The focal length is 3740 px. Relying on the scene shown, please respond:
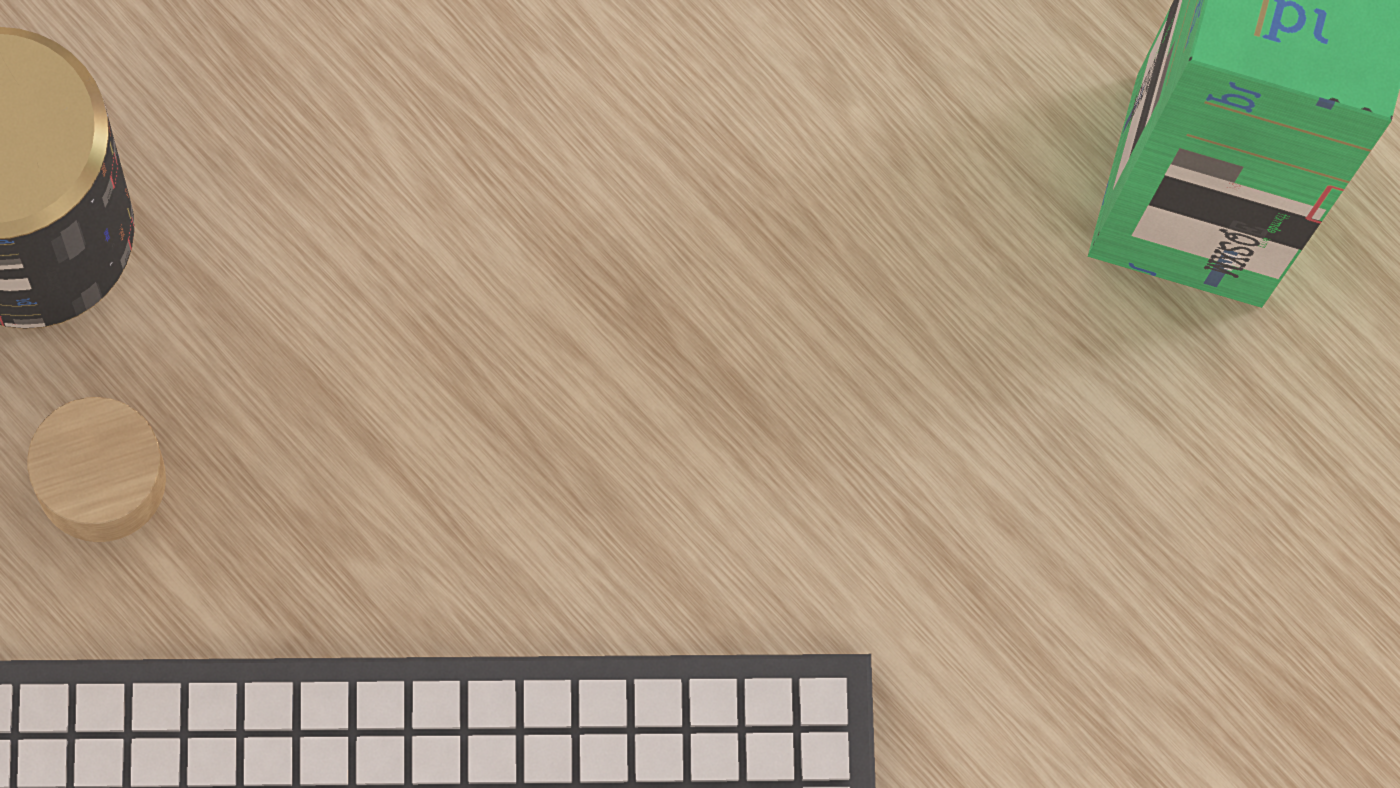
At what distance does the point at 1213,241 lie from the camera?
1.302 meters

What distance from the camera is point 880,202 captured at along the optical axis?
1354 mm

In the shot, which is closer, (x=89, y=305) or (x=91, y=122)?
(x=91, y=122)

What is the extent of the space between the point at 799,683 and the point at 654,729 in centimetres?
5.3

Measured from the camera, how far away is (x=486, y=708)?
50.30 inches

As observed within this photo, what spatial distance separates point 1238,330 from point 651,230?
0.215 meters

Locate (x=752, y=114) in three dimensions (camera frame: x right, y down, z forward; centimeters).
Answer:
(1.9, -10.2, 136.0)

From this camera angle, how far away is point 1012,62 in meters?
1.372

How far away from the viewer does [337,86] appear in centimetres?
135.4

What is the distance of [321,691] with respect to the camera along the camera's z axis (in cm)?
127.6

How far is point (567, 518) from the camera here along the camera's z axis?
1315 millimetres

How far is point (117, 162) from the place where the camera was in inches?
49.83

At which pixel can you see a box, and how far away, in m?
(1246,137), 1.206 m

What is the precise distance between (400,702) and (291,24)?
258 mm

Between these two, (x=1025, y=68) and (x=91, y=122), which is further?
(x=1025, y=68)

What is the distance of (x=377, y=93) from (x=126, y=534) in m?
0.186

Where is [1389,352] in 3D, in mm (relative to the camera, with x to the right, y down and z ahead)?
(249, -15, 1350)
